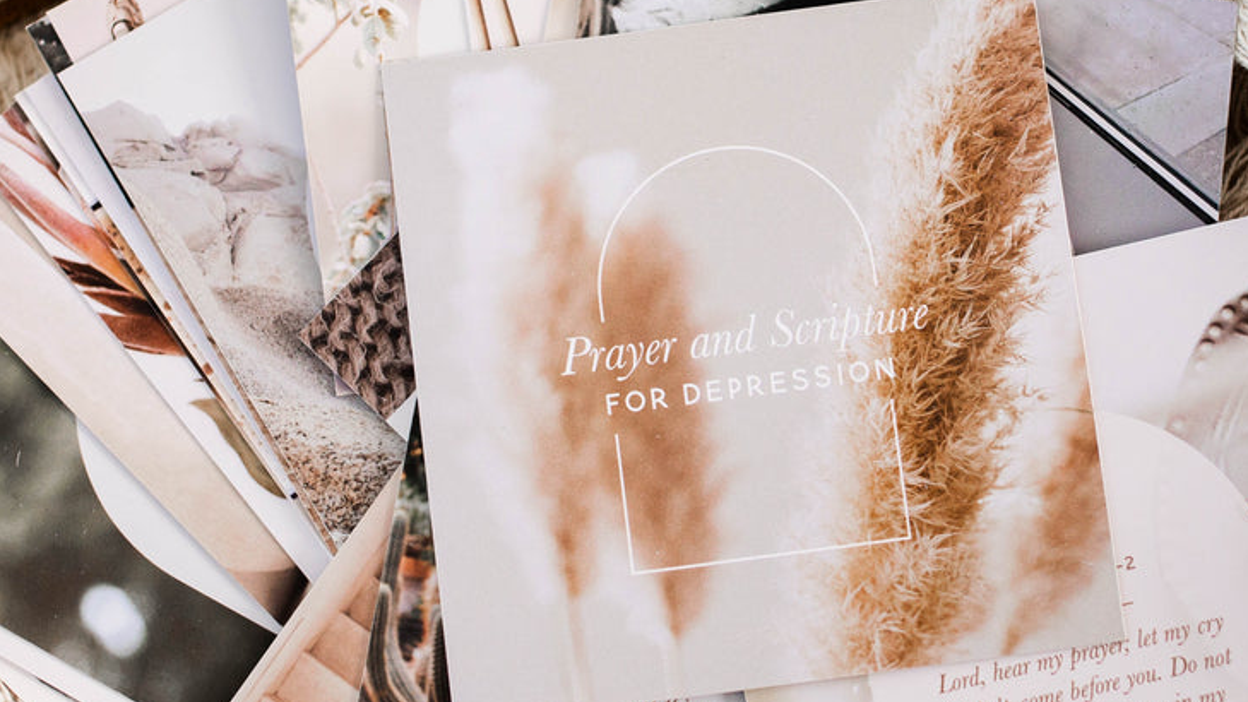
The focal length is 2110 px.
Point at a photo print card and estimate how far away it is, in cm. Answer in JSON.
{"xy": [1089, 33], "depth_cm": 30.0}
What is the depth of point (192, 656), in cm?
30.5
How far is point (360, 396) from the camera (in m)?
0.305
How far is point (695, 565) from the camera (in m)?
0.293
